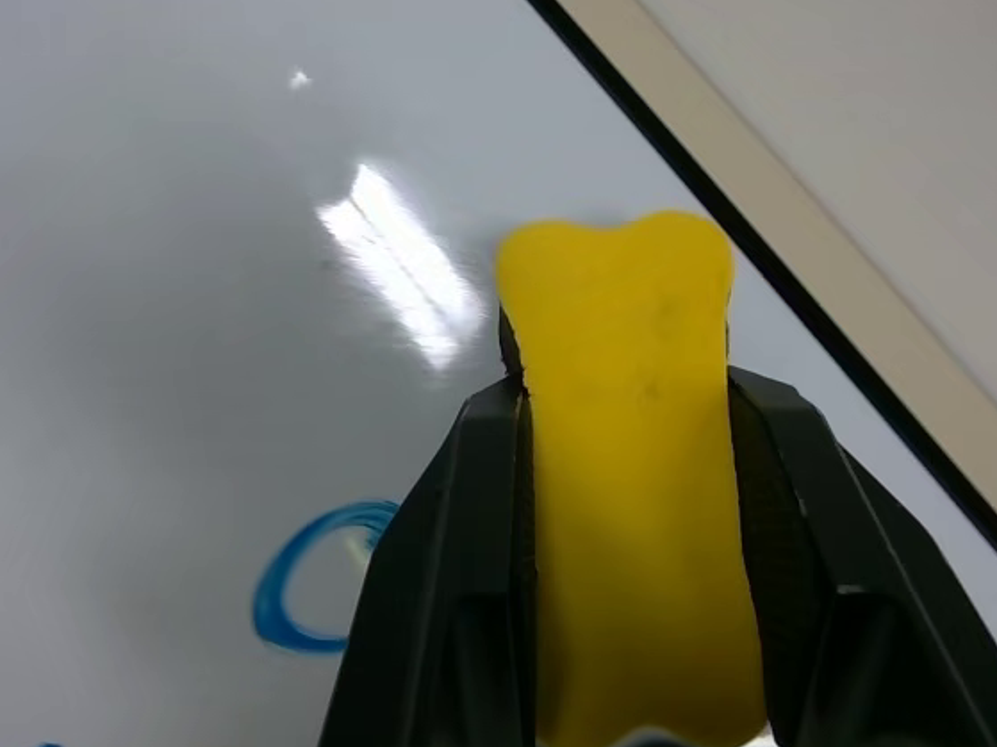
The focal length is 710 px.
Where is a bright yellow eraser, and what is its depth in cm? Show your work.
Location: (634, 496)
Endpoints: (611, 227), (648, 725)
Span in the image = √((648 − 611)² + (725 − 227)²) = 499 px
True span ≈ 6.2 cm
Depth = focal length × true span / span in the image = 710 × 6.2 / 499 = 8.8 cm
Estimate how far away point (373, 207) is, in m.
0.117
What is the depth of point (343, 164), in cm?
11.8
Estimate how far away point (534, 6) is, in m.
0.126
